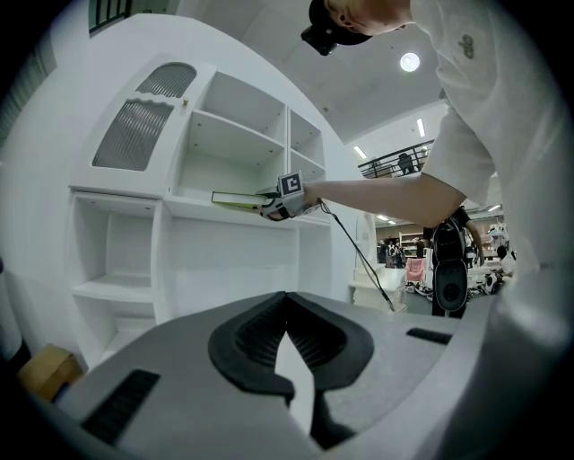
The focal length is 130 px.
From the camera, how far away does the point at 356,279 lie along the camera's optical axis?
1291mm

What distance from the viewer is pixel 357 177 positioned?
1.671 m

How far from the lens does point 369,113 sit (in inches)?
117.02

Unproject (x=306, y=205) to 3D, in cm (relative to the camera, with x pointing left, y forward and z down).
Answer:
(-4.6, 31.8, -5.4)

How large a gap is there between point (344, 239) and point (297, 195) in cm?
107.7

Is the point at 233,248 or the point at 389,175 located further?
the point at 389,175

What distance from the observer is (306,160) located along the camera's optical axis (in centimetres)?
63.5

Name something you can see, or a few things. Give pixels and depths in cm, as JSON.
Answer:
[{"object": "book", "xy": [235, 199], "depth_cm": 37.7}]

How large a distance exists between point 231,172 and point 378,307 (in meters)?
1.542

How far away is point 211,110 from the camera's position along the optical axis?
556 mm

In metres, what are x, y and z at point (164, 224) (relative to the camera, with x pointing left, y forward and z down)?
(0.365, 0.324, -0.012)

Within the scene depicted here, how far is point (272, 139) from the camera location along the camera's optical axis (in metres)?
0.506

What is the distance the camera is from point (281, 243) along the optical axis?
0.786 metres

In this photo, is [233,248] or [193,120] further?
[233,248]

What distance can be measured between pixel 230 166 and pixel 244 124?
1.113 ft

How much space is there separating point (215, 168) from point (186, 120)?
0.289m

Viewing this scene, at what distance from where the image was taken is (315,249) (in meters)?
0.753

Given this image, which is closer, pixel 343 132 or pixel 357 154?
pixel 343 132
